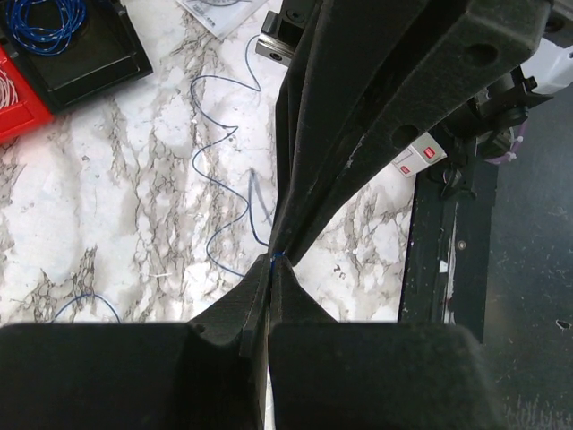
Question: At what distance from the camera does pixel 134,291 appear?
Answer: 0.392 meters

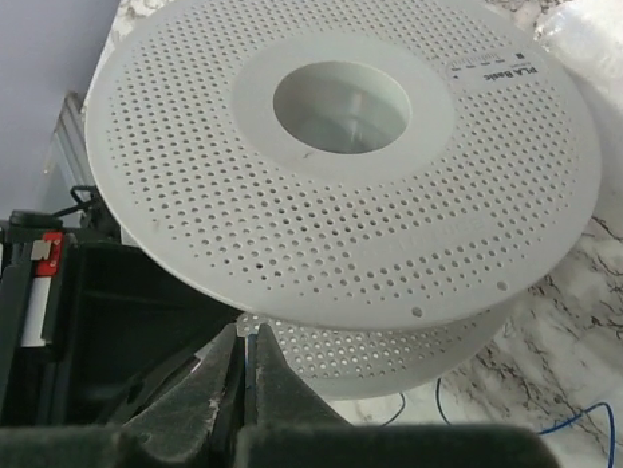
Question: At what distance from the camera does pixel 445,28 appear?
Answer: 0.239 meters

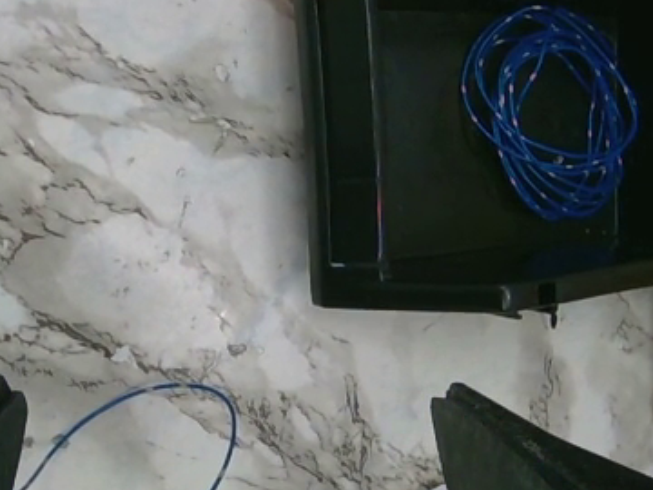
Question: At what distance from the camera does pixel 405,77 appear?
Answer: 0.294 meters

